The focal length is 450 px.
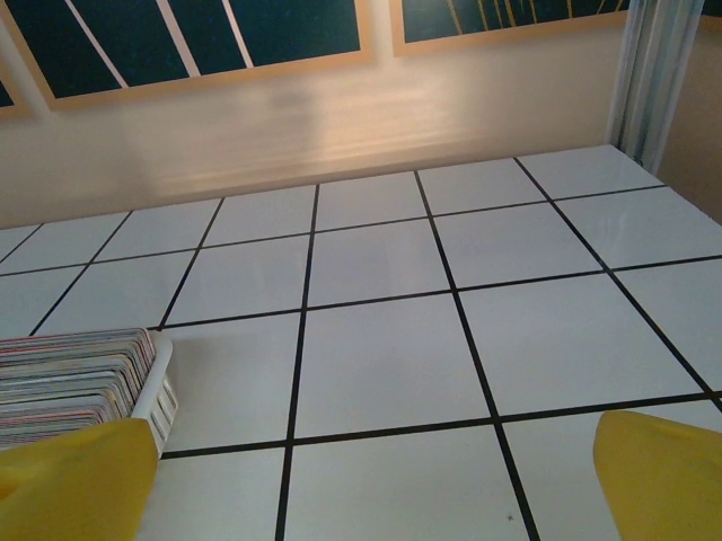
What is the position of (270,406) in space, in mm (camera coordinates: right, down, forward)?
(-48, 70, 236)

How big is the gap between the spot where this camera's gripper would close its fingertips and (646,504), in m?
0.05

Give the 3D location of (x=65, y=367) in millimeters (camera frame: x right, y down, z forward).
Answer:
(-132, 42, 197)

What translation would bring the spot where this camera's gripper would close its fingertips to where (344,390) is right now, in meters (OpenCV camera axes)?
(-0.011, 0.027, 0.145)

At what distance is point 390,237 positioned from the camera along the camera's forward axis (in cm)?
35.7

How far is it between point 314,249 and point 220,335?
4.16 inches

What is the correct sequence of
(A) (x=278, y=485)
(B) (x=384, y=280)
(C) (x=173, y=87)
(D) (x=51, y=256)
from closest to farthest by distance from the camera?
(A) (x=278, y=485) → (B) (x=384, y=280) → (D) (x=51, y=256) → (C) (x=173, y=87)

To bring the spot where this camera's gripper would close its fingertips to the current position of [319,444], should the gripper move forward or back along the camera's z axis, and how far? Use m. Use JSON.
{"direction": "forward", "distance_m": 0.120}

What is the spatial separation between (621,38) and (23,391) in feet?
1.75

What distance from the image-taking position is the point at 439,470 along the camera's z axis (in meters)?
0.20

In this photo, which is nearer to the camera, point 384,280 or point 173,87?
point 384,280

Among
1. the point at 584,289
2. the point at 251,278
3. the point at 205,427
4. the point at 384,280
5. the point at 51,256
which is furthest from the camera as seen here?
the point at 51,256

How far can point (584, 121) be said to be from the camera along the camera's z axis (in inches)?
18.16

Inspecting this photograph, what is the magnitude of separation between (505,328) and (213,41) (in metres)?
0.37

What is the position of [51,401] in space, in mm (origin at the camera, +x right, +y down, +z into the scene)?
(-127, 52, 181)

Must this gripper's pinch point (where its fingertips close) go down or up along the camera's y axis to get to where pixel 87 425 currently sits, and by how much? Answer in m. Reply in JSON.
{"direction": "down", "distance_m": 0.023}

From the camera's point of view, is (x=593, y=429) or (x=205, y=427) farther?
(x=205, y=427)

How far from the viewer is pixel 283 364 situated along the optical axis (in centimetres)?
26.0

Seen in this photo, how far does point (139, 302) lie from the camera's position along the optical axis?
0.33 metres

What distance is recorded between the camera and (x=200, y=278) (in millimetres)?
345

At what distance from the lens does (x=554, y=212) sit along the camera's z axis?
0.35 meters

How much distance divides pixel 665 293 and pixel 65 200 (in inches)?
22.52

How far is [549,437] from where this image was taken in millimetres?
200

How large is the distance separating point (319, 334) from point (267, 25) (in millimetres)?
308

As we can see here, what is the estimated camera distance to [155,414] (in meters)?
0.20

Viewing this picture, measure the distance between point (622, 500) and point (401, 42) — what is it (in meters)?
0.43
